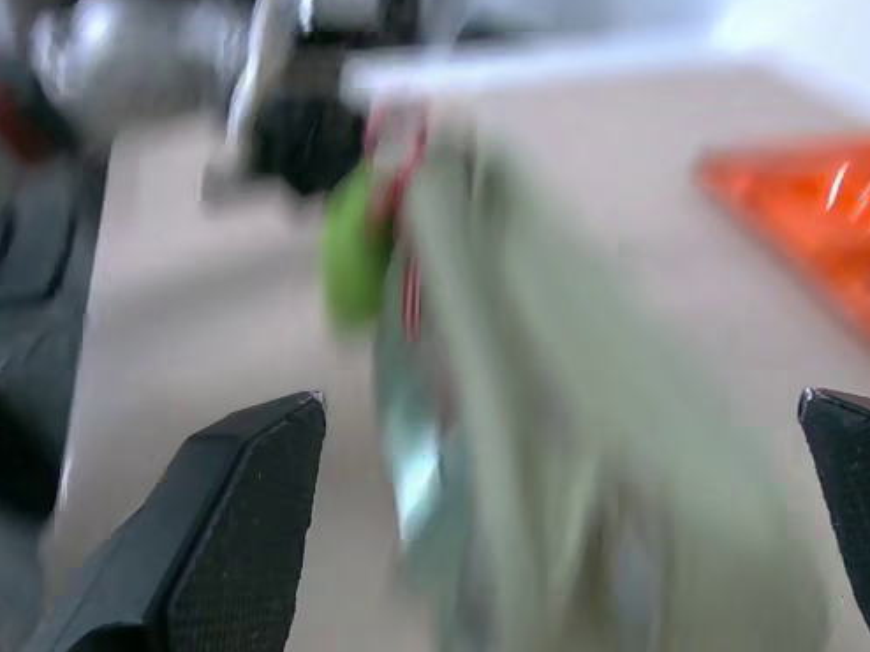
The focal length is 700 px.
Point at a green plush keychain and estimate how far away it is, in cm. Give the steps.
Location: (354, 258)
Endpoints: (320, 243), (392, 250)
Size in the image = sqrt((392 - 320)^2 + (250 - 243)^2) = 72 px
True size: about 2.7 cm
Depth = focal length * true size / size in the image = 700 * 2.7 / 72 = 26.3 cm
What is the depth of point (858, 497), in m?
0.087
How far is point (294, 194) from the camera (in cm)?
34.7
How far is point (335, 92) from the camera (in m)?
0.321
